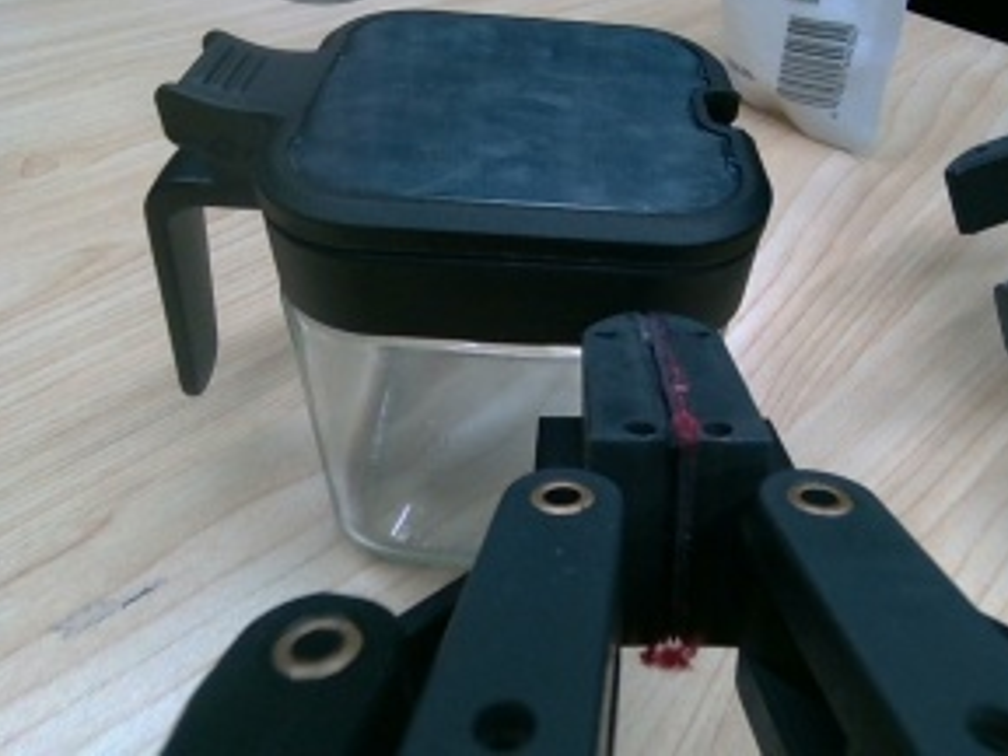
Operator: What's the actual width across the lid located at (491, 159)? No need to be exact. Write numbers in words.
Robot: eighty-seven millimetres
